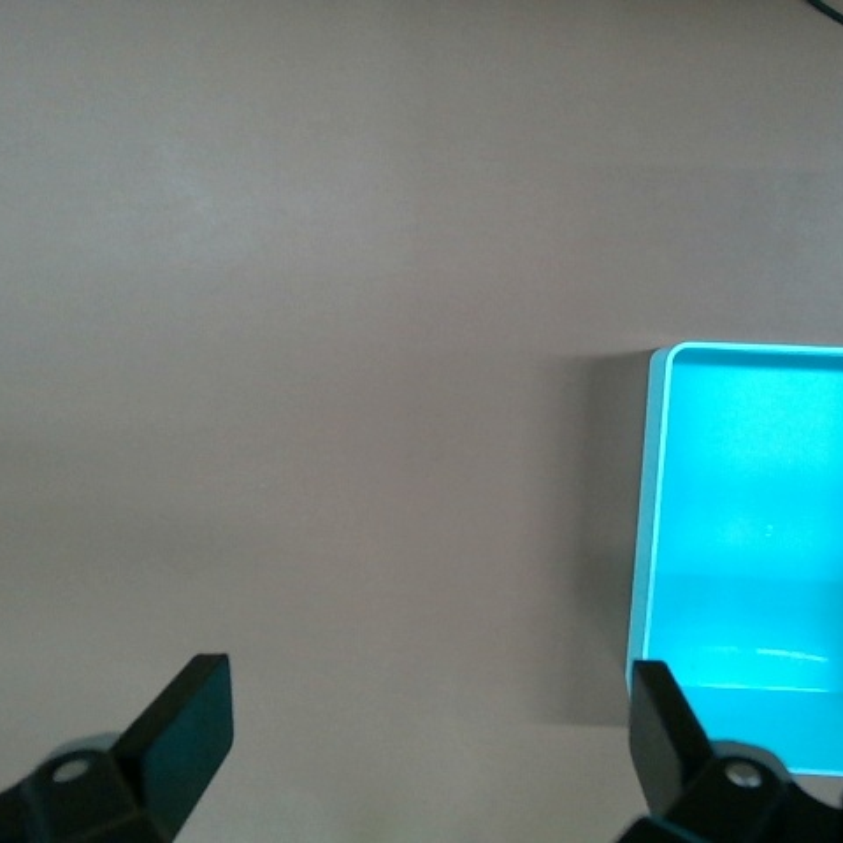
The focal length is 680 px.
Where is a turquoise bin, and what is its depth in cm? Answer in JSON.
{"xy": [826, 483], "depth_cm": 56.1}
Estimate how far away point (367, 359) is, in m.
0.561
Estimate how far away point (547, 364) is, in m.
0.555
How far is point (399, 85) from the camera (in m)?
0.520
